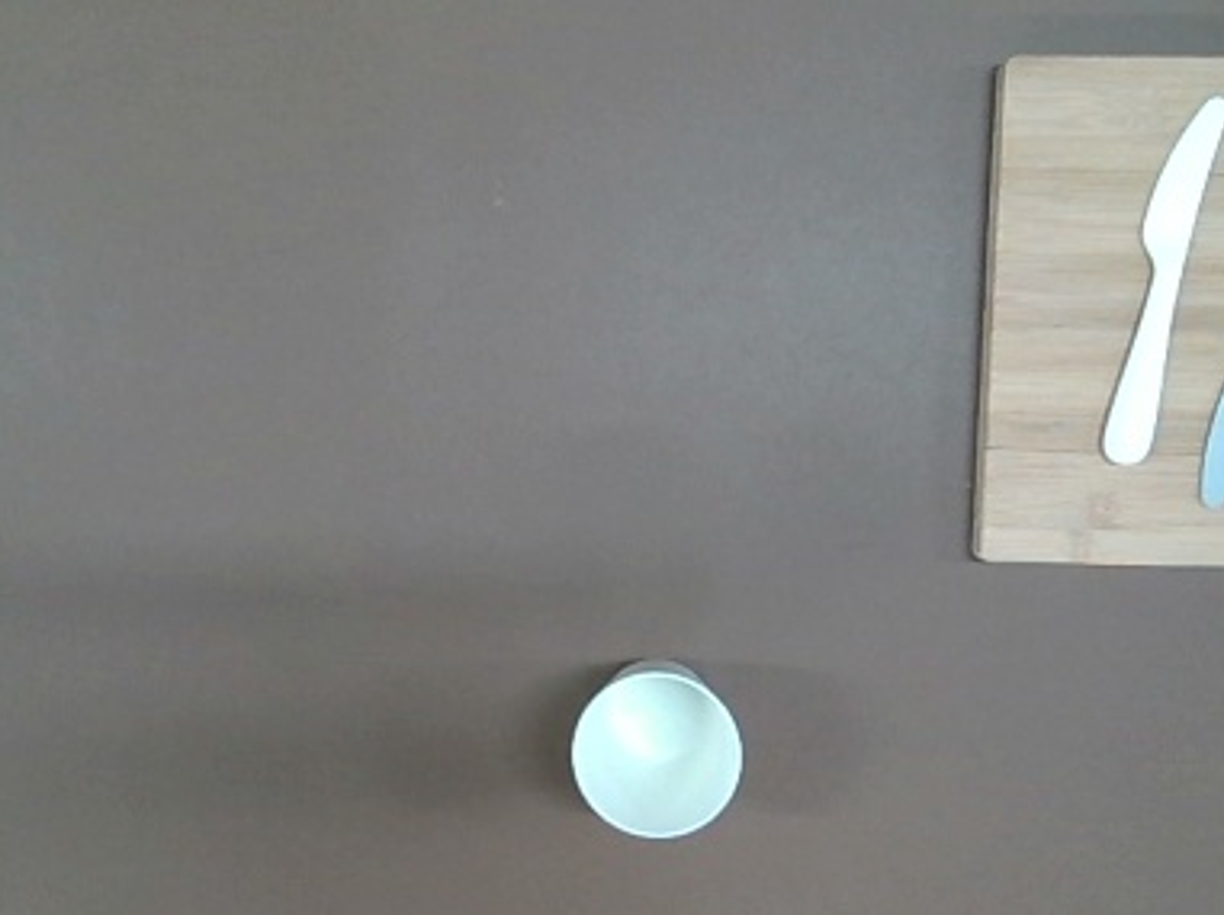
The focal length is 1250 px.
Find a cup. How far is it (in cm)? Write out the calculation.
Position in the image: (660, 740)
Edges: (598, 813), (714, 697)
Size in the image = √((714 - 598)² + (813 - 697)²) = 164 px
Real size ≈ 7.9 cm
Depth = focal length · real size / size in the image = 1250 · 7.9 / 164 = 60.2 cm
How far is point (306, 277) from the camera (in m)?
0.618
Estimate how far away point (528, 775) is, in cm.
64.6
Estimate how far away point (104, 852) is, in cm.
66.0
